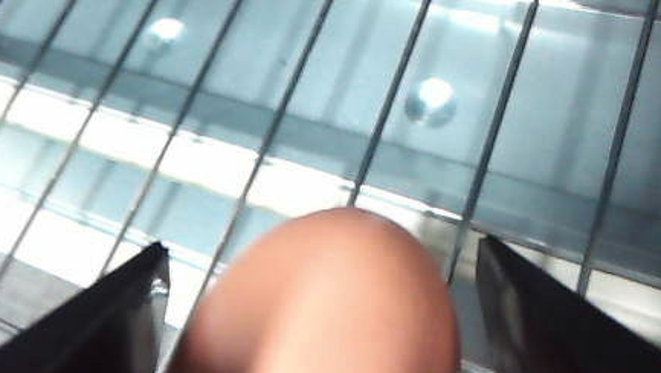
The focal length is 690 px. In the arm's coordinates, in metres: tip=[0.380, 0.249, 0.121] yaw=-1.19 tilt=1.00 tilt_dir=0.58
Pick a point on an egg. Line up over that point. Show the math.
Egg: pixel (310, 344)
Spot straight below the gripper: (327, 261)
Error right in the image ~ 0.004 m
Error up in the image ~ -0.020 m
Image right, in the arm's axes = (cos(yaw), sin(yaw)) = (cos(-1.19), sin(-1.19)) = (0.372, -0.928)
Image up, in the arm's axes = (-sin(yaw), cos(yaw)) = (0.928, 0.372)
Move = error right * image right + error up * image up = 0.004 * (0.372, -0.928) + (-0.020) * (0.928, 0.372) = (-0.017, -0.011) m
Target = tip + move = (0.380, 0.249) + (-0.017, -0.011) = (0.363, 0.238) m
Distance to move = sqrt((-0.017)**2 + (-0.011)**2) = 0.02025 m
Lined up before moving (within 0.02 m)? 0.02025 >= 0.02, so no
